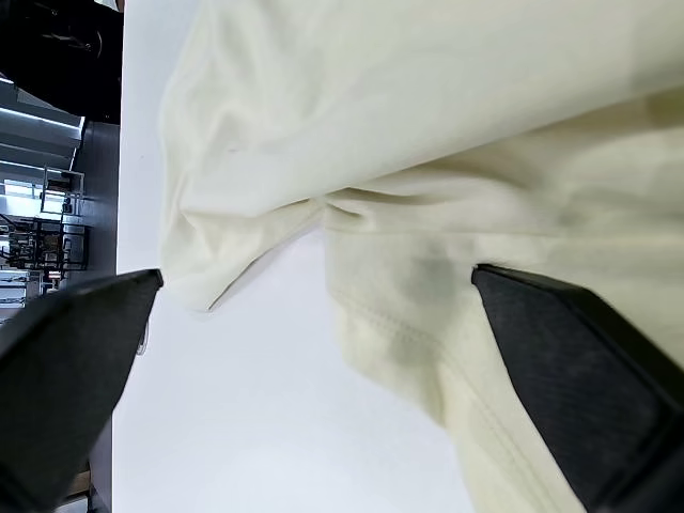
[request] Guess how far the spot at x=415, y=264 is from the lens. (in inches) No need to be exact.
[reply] 4 inches.
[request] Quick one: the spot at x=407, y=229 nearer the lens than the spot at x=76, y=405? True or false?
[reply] False.
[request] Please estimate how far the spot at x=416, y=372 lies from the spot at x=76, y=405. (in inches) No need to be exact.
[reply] 3 inches.
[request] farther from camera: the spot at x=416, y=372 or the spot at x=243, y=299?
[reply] The spot at x=243, y=299.
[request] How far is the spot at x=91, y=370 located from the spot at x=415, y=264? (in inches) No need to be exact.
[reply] 3 inches.
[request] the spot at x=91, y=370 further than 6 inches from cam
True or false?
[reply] False.
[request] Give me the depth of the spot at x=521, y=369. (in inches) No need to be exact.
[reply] 3 inches.
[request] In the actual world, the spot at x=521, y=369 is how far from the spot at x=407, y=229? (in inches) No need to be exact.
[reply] 2 inches.
